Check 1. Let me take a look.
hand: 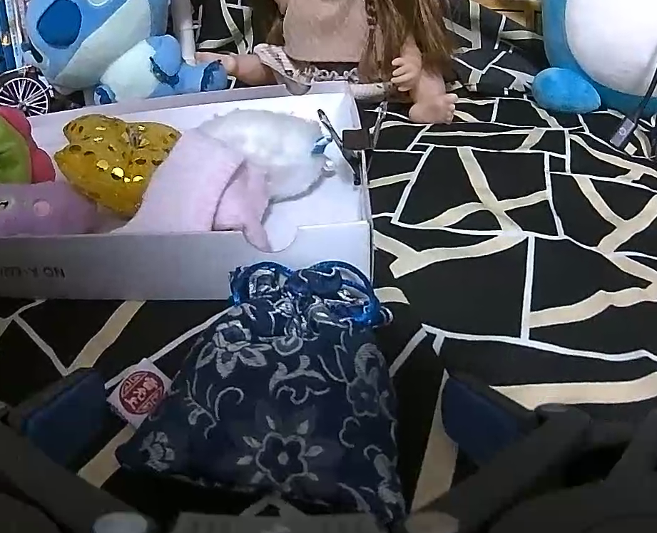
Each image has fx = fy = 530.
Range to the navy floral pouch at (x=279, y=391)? 138 mm
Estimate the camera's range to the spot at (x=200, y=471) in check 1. 132 mm
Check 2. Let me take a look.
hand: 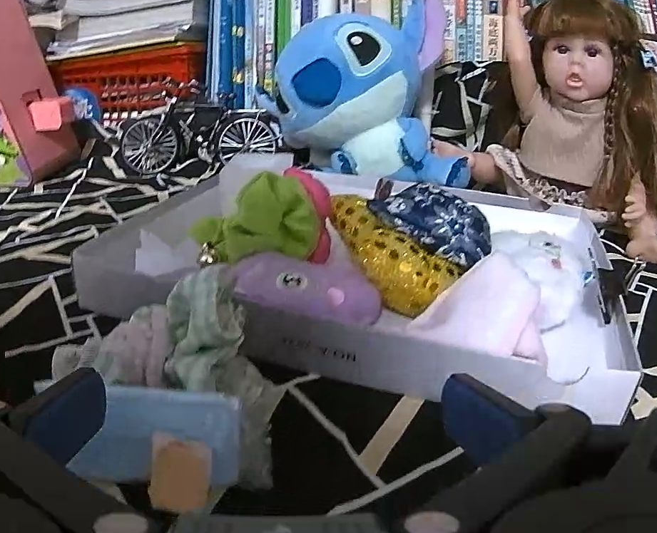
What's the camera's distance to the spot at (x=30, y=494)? 58 mm
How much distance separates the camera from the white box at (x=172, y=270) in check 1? 210 mm
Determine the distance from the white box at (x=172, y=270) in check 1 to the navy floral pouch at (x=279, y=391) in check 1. 93 mm
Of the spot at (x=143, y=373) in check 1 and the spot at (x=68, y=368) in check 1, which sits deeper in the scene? The spot at (x=68, y=368) in check 1
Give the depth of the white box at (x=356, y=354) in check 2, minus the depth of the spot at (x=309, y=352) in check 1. 91 mm
